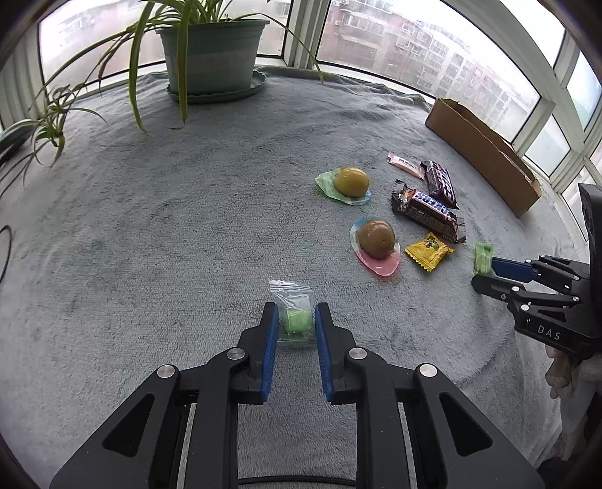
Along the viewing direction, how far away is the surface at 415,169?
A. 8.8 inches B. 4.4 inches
A.
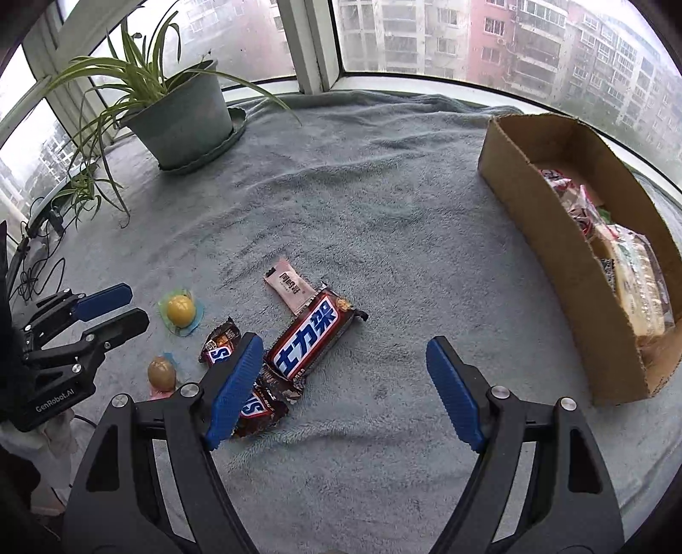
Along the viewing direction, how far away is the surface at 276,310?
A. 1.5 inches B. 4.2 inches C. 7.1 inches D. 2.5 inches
C.
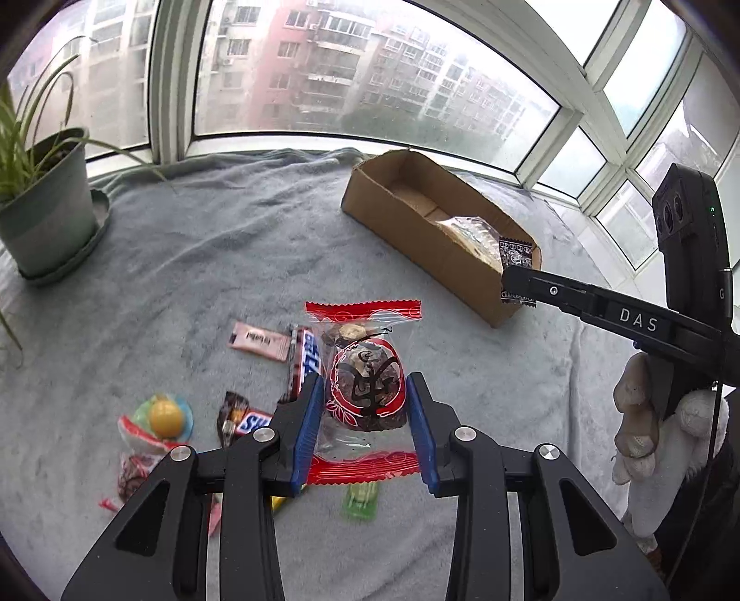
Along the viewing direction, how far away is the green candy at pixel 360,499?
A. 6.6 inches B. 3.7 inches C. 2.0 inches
A.
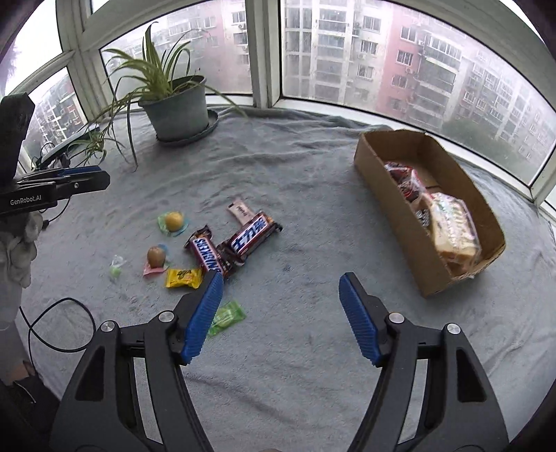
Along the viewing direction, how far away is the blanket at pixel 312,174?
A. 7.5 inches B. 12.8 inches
B.
